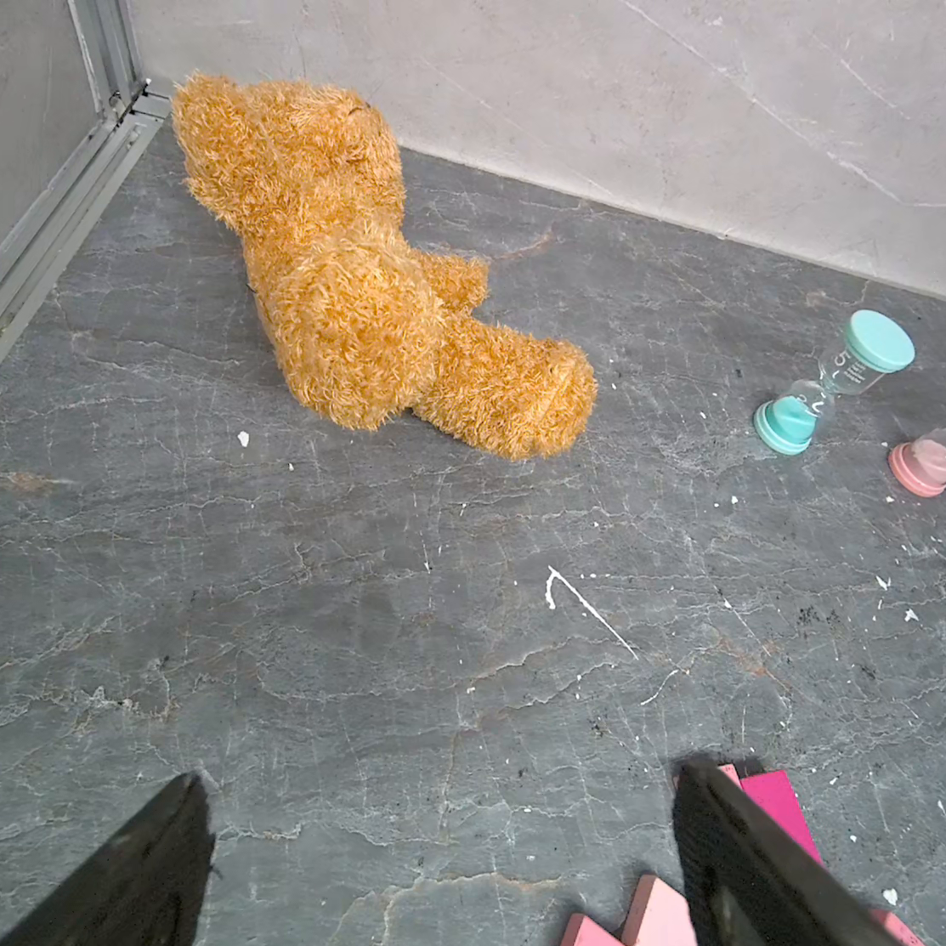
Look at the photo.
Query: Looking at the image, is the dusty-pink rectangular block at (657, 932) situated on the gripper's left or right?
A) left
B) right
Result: B) right
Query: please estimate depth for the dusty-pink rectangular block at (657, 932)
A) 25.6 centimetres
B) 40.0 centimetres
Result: A) 25.6 centimetres
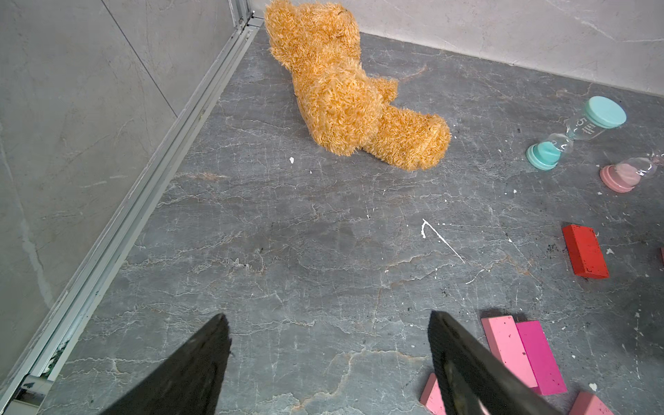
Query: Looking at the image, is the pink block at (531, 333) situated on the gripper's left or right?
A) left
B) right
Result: B) right
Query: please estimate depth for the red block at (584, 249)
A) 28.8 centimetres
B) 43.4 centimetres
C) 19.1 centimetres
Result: A) 28.8 centimetres
